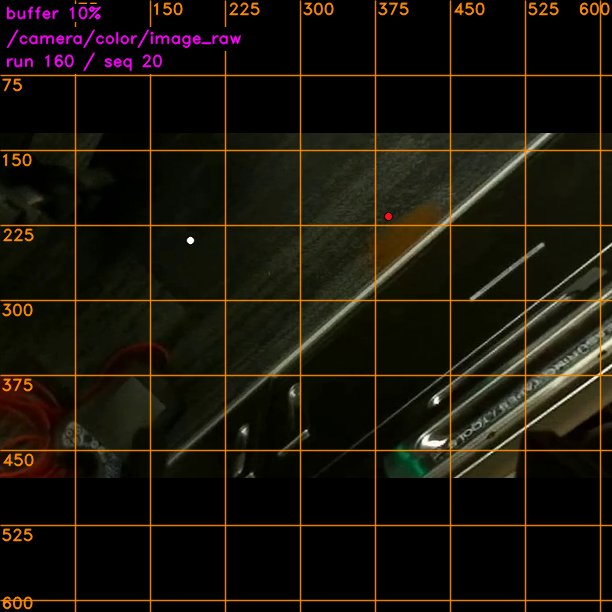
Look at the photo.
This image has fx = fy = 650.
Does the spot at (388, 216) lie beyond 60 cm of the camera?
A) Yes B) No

A)

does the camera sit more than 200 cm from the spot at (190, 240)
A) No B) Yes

A)

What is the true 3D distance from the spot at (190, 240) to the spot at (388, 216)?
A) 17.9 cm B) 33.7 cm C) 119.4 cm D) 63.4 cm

B)

